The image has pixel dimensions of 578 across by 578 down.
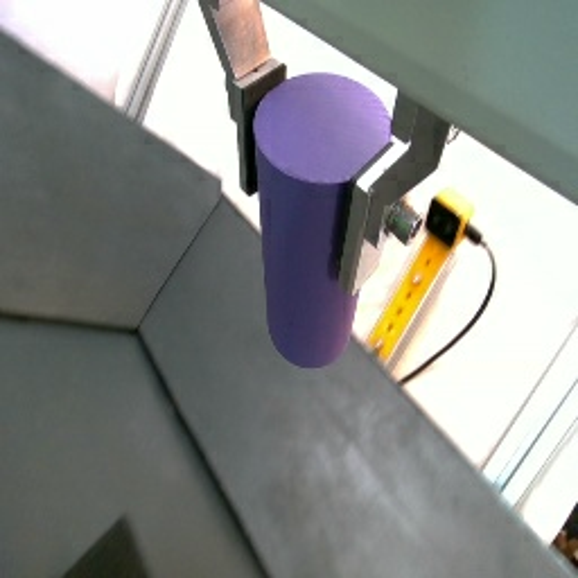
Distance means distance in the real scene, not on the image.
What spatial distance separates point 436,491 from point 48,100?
1.605 feet

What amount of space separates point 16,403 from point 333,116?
0.293 meters

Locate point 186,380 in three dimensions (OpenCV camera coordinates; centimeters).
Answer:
(-10.7, 7.5, 39.5)

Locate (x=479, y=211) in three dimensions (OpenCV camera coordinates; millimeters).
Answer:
(258, -79, 458)

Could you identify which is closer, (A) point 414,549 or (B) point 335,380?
(A) point 414,549

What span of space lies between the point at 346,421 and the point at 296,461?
6.3 cm

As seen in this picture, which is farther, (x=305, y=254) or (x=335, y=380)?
(x=335, y=380)

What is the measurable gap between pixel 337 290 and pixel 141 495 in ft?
0.767

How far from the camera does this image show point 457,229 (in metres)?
0.406

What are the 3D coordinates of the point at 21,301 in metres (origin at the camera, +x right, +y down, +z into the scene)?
(-0.248, 0.007, 0.333)

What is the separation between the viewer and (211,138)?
75.2 centimetres

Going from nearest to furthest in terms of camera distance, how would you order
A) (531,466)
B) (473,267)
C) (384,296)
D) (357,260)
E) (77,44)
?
(357,260), (531,466), (473,267), (384,296), (77,44)

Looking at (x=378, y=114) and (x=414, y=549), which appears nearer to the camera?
(x=378, y=114)

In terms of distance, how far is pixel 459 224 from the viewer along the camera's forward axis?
0.401 metres

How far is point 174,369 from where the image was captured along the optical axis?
40.3 centimetres

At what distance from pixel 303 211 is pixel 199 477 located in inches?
11.18

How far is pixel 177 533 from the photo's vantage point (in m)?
0.282

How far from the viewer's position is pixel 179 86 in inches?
32.51

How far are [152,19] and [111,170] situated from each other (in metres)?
0.602

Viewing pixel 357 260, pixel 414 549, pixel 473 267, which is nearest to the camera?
pixel 357 260

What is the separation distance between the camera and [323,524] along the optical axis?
1.040 ft

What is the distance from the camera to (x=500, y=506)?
327 mm

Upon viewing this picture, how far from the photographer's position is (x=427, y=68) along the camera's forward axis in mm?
67
